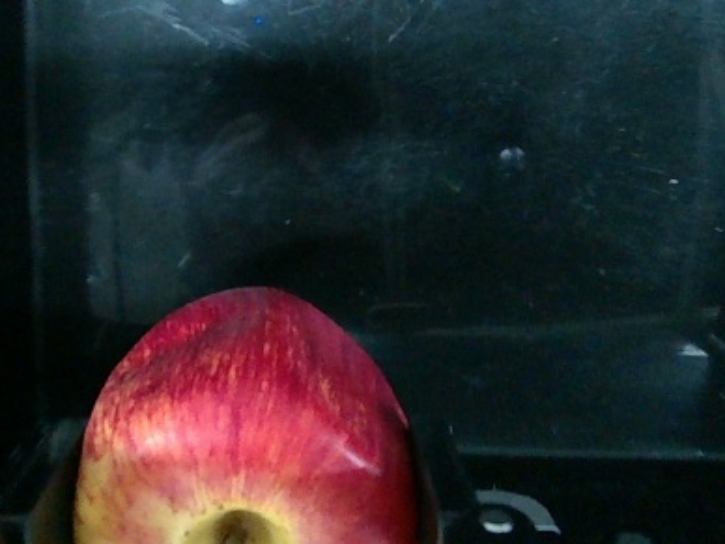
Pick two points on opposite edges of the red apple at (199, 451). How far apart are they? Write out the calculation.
Physical size: about 6.4 cm
Endpoints: (83, 451), (415, 451)
Size in the image = 415 - 83 = 332 px
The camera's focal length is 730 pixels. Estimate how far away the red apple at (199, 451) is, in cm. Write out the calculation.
Distance from the camera = focal length * physical size / size in the image = 730 * 6.4 / 332 = 14.1 cm
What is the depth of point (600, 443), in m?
0.261
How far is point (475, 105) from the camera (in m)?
0.223
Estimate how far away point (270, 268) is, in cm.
23.6
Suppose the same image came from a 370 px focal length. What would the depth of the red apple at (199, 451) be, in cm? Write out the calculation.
Distance from the camera = focal length * physical size / size in the image = 370 * 6.4 / 332 = 7.1 cm
